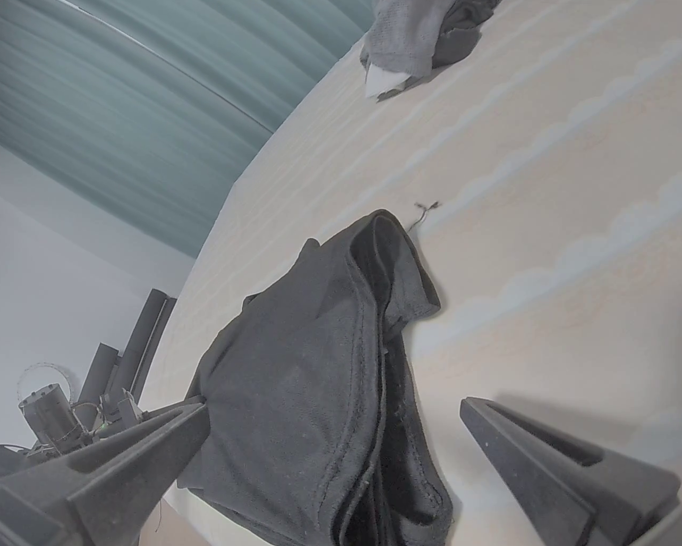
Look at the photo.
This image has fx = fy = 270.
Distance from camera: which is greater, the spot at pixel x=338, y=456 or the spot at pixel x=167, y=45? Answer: The spot at pixel x=167, y=45
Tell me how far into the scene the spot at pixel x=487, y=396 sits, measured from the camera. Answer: 101 mm
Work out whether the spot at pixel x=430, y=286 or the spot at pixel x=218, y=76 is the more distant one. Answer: The spot at pixel x=218, y=76
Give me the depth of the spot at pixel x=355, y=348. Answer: 139 mm
